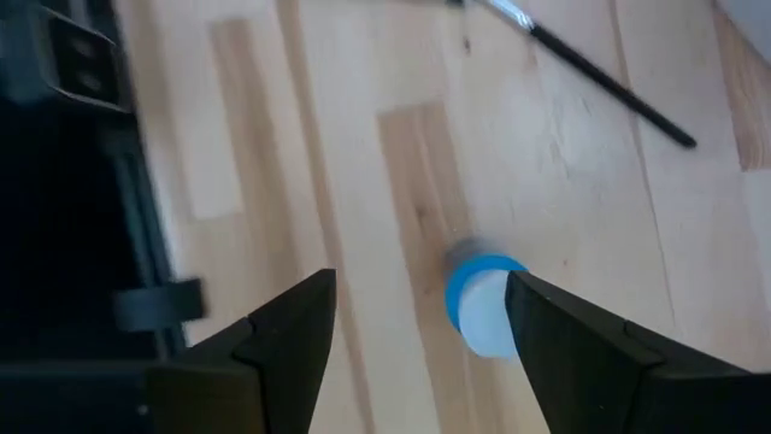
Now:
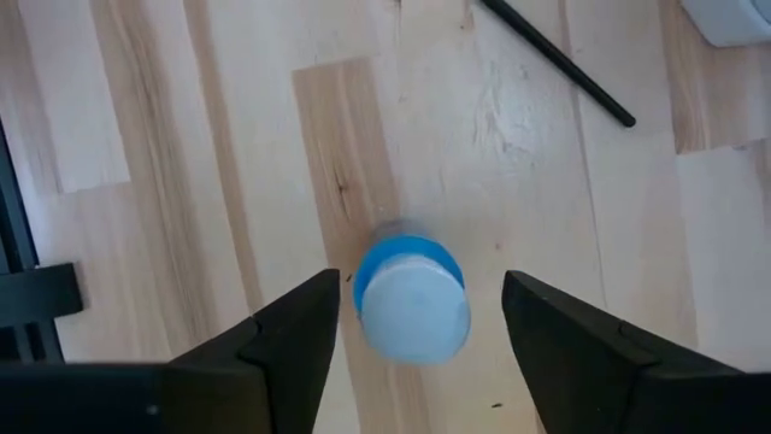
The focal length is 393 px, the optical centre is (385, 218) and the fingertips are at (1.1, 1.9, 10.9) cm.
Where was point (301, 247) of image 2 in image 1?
[387, 267]
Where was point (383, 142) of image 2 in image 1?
[457, 172]
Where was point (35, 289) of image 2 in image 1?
[167, 300]
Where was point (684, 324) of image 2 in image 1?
[759, 337]
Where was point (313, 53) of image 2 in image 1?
[394, 97]
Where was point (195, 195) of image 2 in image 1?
[296, 224]
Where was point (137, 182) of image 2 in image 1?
[250, 213]
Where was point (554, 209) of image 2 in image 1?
[619, 227]
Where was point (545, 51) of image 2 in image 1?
[604, 84]
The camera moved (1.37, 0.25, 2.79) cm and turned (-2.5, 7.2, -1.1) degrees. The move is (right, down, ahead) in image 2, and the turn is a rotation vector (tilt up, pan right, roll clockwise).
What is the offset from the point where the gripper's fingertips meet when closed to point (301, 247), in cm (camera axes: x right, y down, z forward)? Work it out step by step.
In image 1: (387, 267)
Lens distortion: small
With the camera's turn undone = (387, 267) rotated by (2.5, -7.2, 1.1) degrees = (337, 249)
Parallax in x = 337 - 301 = 36 px
Pixels from centre = 337 - 385 = -48 px
Depth = (focal length × move right - pixels from centre × move ahead) / parallax = (393 × 1.37 - (-48) × 2.79) / 36 = (538.41 - (-133.92)) / 36 = 672.33 / 36 = 18.7 cm
Right of the camera = (x - centre x) × depth / focal length = (301 - 385) × 18.7 / 393 = -4.0 cm
Down from the camera = (y - centre y) × depth / focal length = (247 - 218) × 18.7 / 393 = 1.4 cm
Offset = (right, down, depth) - fingertips = (-4.0, 1.4, 18.7) - (1.1, 1.9, 10.9) = (-5.1, -0.5, 7.8) cm
Between the fingers? no
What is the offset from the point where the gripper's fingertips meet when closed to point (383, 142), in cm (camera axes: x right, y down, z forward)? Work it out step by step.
In image 1: (457, 172)
Lens distortion: small
With the camera's turn undone = (457, 172) rotated by (2.5, -7.2, 1.1) degrees = (408, 156)
Parallax in x = 408 - 383 = 25 px
Pixels from centre = 408 - 385 = 23 px
Depth = (focal length × move right - pixels from centre × move ahead) / parallax = (393 × 1.37 - 23 × 2.79) / 25 = (538.41 - 64.17) / 25 = 474.24 / 25 = 19.0 cm
Right of the camera = (x - centre x) × depth / focal length = (383 - 385) × 19.0 / 393 = -0.1 cm
Down from the camera = (y - centre y) × depth / focal length = (142 - 218) × 19.0 / 393 = -3.7 cm
Offset = (right, down, depth) - fingertips = (-0.1, -3.7, 19.0) - (1.1, 1.9, 10.9) = (-1.2, -5.6, 8.1) cm
Between the fingers? no
